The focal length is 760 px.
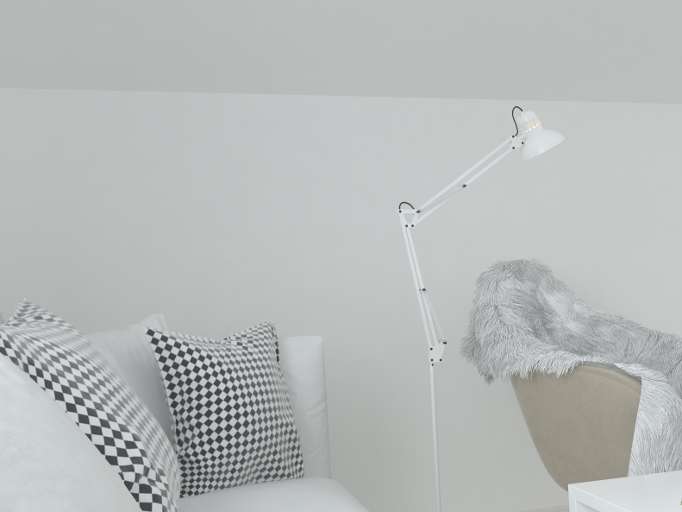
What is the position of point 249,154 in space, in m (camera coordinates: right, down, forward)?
(-0.33, -0.37, 2.79)

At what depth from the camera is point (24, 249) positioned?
259 cm

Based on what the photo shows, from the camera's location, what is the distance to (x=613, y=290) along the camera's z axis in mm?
3118

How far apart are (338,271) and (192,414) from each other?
1.21 m

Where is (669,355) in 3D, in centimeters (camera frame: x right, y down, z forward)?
(101, 30, 232)

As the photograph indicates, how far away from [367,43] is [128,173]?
3.13ft

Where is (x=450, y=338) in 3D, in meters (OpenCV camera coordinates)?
(0.42, 0.32, 2.94)

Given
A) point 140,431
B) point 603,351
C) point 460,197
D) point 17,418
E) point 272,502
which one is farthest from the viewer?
point 460,197

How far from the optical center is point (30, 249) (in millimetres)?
2597

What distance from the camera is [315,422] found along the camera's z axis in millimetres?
2065

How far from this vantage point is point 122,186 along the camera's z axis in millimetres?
2679

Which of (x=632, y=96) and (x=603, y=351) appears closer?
(x=603, y=351)

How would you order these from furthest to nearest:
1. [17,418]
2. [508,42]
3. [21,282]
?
[508,42] → [21,282] → [17,418]

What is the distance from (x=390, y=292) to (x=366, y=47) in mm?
896

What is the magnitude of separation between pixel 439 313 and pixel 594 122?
104cm

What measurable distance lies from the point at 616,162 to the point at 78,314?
2.19 metres

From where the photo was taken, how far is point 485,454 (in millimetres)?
2944

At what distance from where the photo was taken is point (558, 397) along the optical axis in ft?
6.43

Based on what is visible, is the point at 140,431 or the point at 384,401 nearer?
the point at 140,431

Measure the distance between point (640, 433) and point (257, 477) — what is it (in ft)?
2.94

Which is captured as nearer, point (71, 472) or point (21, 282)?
point (71, 472)

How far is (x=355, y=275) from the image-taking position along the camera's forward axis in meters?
2.86

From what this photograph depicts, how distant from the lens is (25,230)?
8.52 feet
